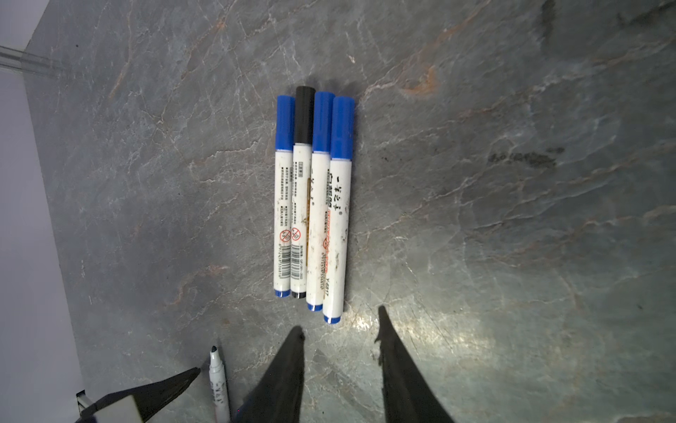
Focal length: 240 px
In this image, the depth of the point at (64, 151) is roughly forty-two centimetres.
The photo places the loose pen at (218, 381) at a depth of twenty-four centimetres.
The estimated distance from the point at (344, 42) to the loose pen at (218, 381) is thirty centimetres.
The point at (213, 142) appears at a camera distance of twenty-two centimetres.
